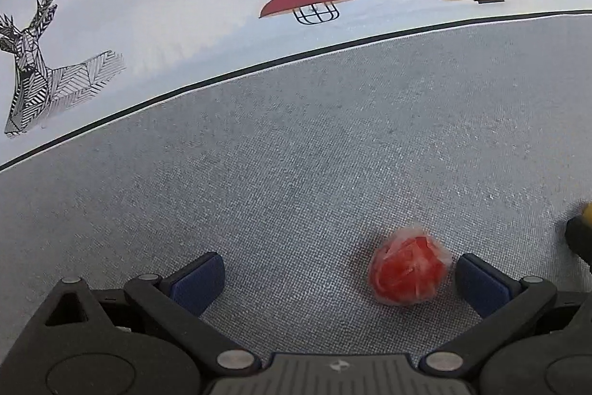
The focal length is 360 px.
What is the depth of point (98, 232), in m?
0.150
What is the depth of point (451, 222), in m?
0.157
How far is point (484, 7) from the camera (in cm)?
25.1
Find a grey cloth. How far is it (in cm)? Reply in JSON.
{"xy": [478, 134], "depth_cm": 18.5}
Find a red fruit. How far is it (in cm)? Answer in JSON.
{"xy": [407, 270], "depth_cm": 12.3}
